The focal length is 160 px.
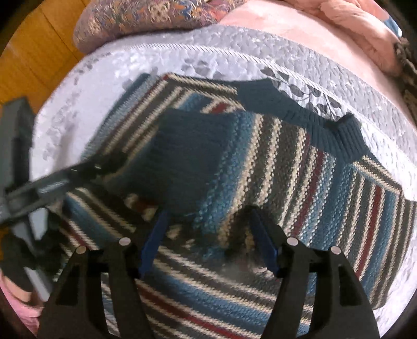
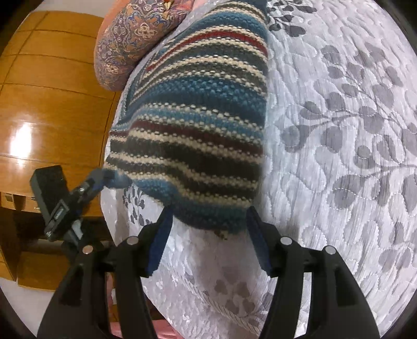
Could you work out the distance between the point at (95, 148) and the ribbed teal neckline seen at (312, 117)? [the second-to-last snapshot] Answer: 0.289 m.
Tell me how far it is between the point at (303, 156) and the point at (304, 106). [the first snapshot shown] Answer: 0.095 m.
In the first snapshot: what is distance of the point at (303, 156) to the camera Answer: 0.134 m.
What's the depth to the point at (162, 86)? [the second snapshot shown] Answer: 0.123 m.
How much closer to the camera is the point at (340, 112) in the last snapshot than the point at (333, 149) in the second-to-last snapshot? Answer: 0.054 m.
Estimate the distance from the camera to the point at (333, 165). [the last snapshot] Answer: 0.095 m.
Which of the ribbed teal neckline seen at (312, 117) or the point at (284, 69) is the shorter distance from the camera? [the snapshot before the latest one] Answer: The ribbed teal neckline seen at (312, 117).
